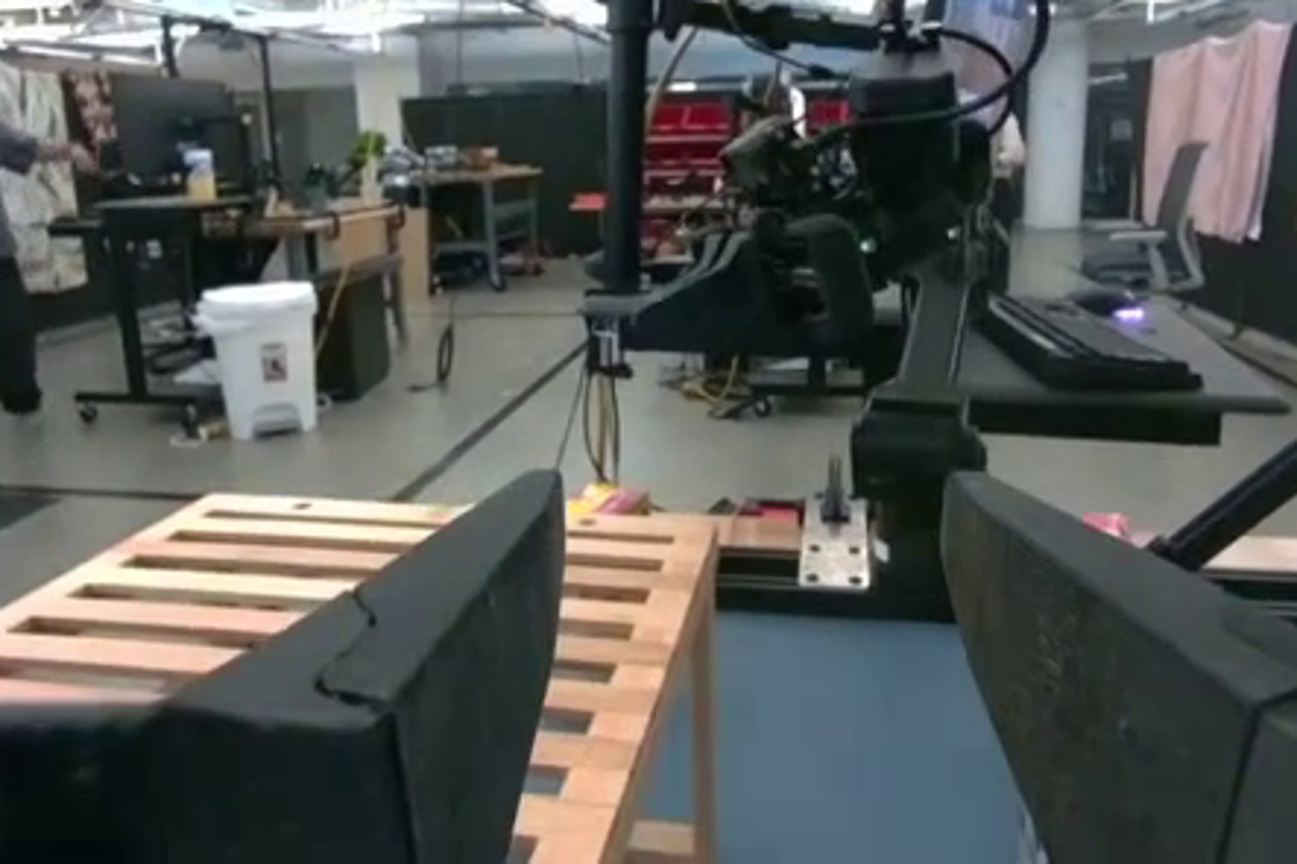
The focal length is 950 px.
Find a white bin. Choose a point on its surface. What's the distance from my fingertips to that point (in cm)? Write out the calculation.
Where the fingertips would meet: pixel (758, 512), depth ≈ 11.0 cm
White bin: pixel (256, 320), depth ≈ 369.2 cm
Ahead = object depth − fingertip depth = 369.2 − 11.0 = 358.2 cm
Right of the fingertips ≈ -162.5 cm
Down from the fingertips ≈ -11.7 cm
Total distance = √(ahead² + right² + down²) = √(358.2² + (-162.5)² + (-11.7)²) = 393.5 cm
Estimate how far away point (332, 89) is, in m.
5.356
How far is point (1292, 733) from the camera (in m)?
0.055
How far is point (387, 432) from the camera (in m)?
3.886
